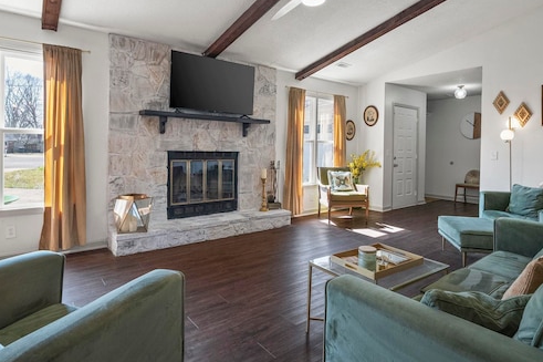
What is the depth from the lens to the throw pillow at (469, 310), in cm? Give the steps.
Edges: (425, 291), (518, 327)
Actual size across the view ≈ 34.6 cm
Size in pixels = √((518 - 425)² + (327 - 291)²) = 100 px
Focal length ≈ 320 px
Depth = focal length × actual size / size in pixels = 320 × 34.6 / 100 = 110.7 cm
